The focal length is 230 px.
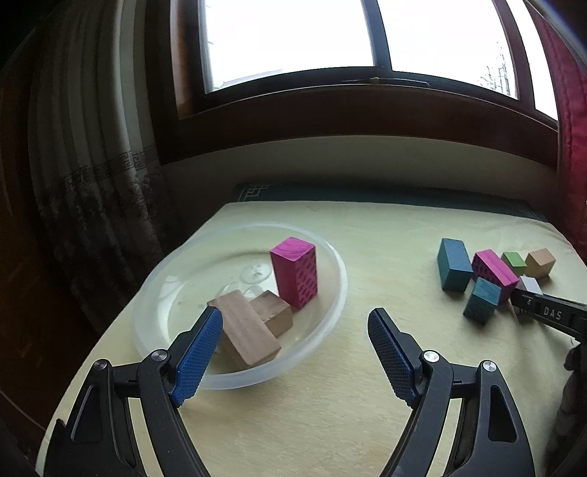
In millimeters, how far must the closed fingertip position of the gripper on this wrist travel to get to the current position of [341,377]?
74

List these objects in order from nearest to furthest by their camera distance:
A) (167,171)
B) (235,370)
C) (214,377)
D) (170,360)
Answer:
(170,360)
(214,377)
(235,370)
(167,171)

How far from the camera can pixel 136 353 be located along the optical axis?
17.2cm

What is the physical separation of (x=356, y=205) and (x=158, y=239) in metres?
0.538

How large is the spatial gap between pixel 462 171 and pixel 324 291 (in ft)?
1.453

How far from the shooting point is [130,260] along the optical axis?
585 mm

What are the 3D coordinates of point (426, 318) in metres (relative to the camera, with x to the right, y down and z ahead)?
(0.123, 0.065, 0.176)

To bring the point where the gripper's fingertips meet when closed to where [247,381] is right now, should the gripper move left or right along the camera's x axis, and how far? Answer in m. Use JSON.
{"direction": "left", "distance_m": 0.029}

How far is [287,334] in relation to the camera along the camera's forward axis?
0.188 metres

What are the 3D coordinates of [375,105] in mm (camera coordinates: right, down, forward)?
(163, -288, 368)

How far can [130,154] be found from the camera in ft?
1.415

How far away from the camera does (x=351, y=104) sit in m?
0.378

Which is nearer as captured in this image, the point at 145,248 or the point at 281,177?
the point at 281,177

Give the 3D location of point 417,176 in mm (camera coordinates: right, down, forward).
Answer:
(272, -159, 426)

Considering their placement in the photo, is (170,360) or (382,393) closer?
(170,360)

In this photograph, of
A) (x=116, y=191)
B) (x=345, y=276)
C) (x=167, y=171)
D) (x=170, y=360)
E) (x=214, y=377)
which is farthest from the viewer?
(x=167, y=171)

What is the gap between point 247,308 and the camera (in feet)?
0.548

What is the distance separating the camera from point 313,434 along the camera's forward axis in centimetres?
11.2

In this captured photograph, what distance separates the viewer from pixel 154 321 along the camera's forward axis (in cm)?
19.6

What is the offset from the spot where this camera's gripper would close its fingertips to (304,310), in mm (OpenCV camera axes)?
(10, 25, 78)

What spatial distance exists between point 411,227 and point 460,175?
10.20 inches

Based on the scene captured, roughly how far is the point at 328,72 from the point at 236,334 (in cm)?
57.0

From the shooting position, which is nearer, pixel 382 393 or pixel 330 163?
pixel 382 393

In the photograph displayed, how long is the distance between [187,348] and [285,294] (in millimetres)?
142

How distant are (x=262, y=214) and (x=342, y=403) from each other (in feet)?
1.082

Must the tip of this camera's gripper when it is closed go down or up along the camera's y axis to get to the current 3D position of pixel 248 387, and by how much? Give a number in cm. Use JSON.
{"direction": "down", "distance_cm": 7.3}

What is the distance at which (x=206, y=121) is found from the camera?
0.463 meters
